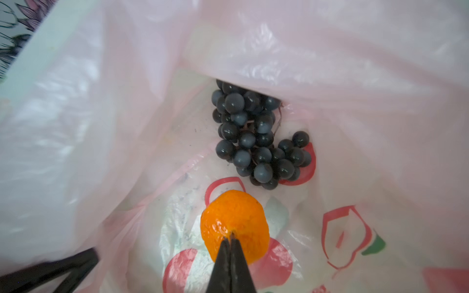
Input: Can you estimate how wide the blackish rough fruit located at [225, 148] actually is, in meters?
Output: 0.017 meters
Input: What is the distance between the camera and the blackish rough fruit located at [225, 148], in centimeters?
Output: 15.3 centimeters
